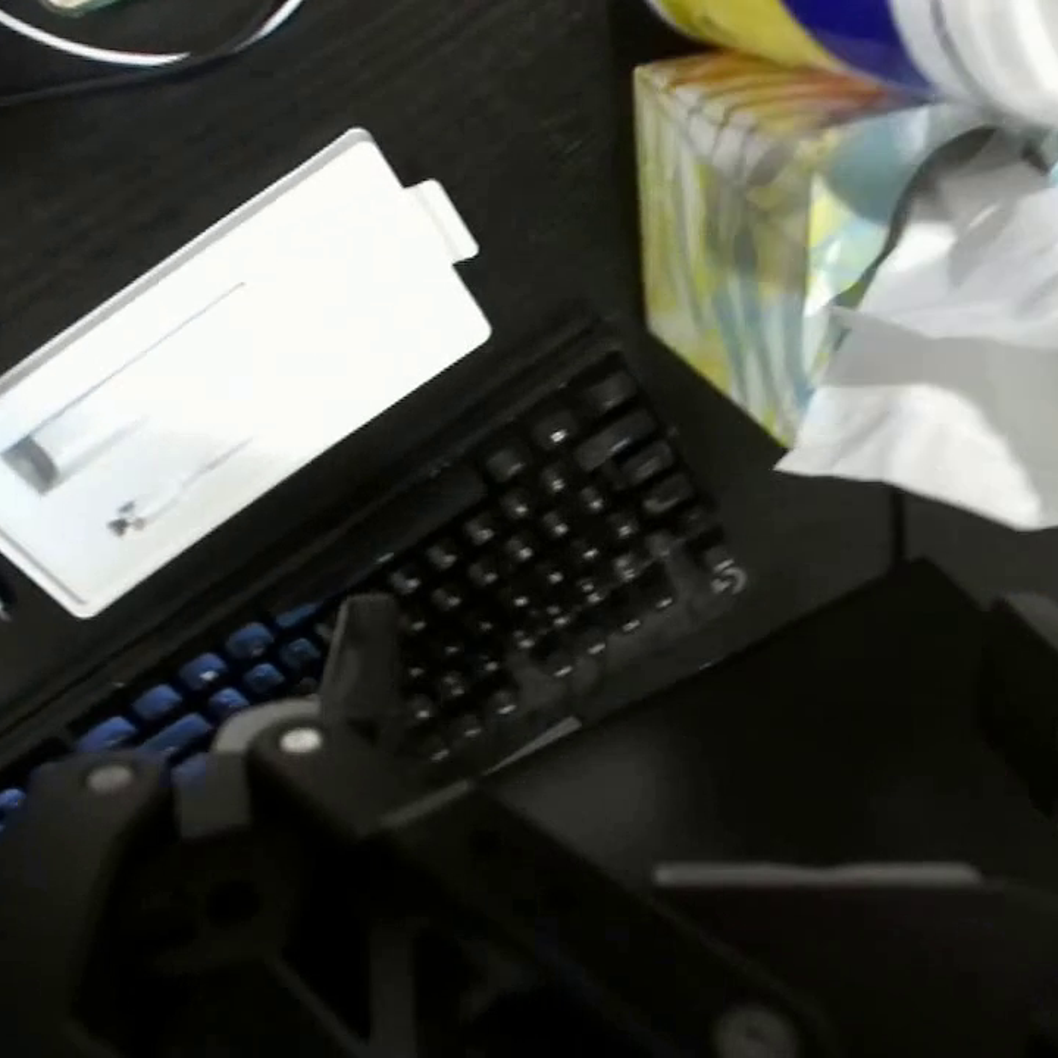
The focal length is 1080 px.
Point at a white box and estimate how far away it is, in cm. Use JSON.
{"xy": [313, 354], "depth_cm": 43.1}
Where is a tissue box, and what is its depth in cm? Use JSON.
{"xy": [738, 237], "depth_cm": 37.0}
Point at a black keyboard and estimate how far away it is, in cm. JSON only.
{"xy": [532, 544], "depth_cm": 47.0}
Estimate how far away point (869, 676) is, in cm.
42.6
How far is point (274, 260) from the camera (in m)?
0.41
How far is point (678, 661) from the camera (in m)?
0.59
